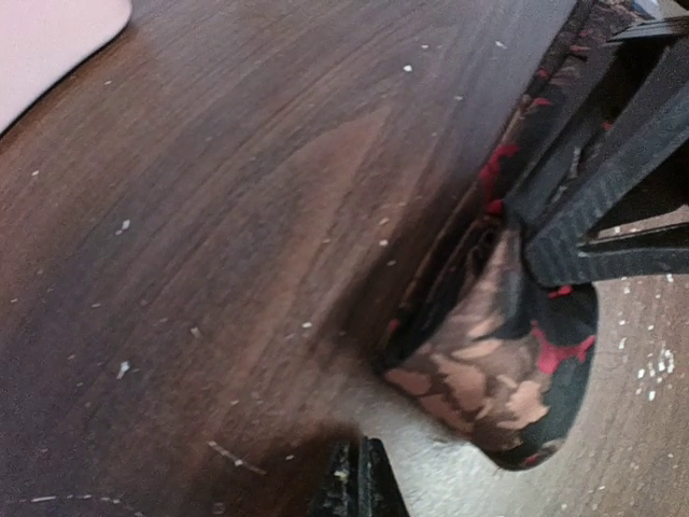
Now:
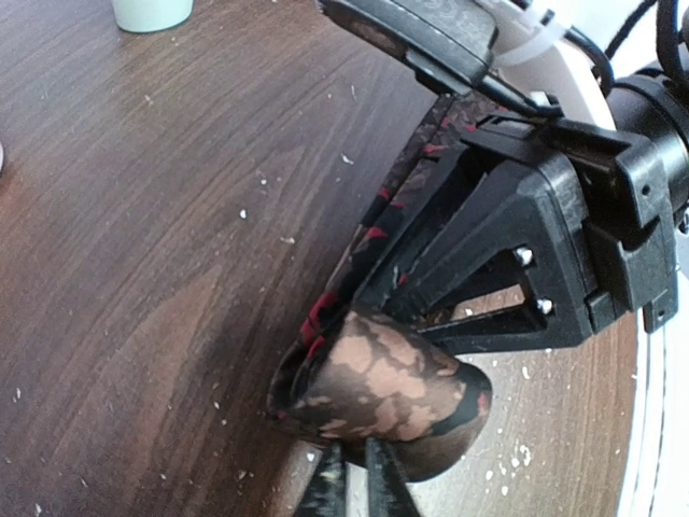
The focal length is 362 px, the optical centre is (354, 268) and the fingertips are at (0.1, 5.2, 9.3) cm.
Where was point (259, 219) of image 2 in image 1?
[426, 74]
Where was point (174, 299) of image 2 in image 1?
[338, 131]
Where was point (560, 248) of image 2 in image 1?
out of view
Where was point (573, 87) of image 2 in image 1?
out of view
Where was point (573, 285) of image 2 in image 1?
out of view
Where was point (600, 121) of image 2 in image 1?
out of view
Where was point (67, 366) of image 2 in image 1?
[196, 192]
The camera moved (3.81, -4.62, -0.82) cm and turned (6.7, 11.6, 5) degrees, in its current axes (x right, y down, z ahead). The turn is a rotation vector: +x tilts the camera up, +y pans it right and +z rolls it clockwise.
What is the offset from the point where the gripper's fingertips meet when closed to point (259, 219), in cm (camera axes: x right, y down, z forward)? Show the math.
Match in image 1: (426, 74)
Lens distortion: too large to triangulate
Depth ≈ 16.3 cm
Right of the camera ≈ -4.4 cm
Down from the camera ≈ -2.3 cm
From the fingertips = (right, down, depth) - fingertips = (-4.4, -2.3, 16.3) - (0.1, 5.2, 9.3) = (-4.5, -7.5, 7.0) cm
If I closed now, would that point be between the fingertips? no
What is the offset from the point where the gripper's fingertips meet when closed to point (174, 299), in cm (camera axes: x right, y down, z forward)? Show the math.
Match in image 1: (338, 131)
Lens distortion: significant, but it mostly cancels in the depth
Corrected for the turn = (338, 131) rotated by (-6.7, -11.6, -5) degrees = (255, 179)
Shift in y = 179 - 299 = -120 px
Pixels from centre = 179 - 268 = -89 px
Depth = (focal length · move down - pixels from centre · move ahead) / shift = (362 · (-4.62) - (-89) · (-0.82)) / (-120) = (-1672.44 - 72.98) / (-120) = -1745.42 / (-120) = 14.5 cm
Right of the camera ≈ -7.9 cm
Down from the camera ≈ 1.4 cm
From the fingertips = (right, down, depth) - fingertips = (-7.9, 1.4, 14.5) - (0.1, 5.2, 9.3) = (-8.0, -3.8, 5.2) cm
If I closed now, would that point be between the fingertips? no
